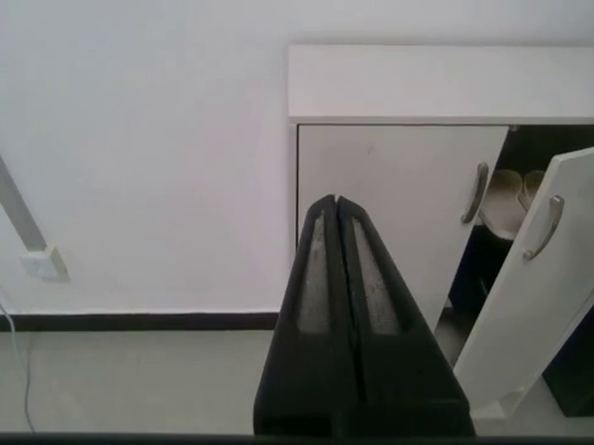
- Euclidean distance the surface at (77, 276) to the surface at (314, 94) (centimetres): 79.7
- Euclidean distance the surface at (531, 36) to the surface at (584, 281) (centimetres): 40.1
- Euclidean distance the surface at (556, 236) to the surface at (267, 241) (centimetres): 58.2
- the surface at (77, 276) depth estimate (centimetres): 97.8
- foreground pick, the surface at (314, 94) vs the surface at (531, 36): surface at (314, 94)
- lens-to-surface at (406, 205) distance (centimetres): 52.0
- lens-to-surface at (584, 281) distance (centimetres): 60.2
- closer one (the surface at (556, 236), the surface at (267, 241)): surface at (556, 236)
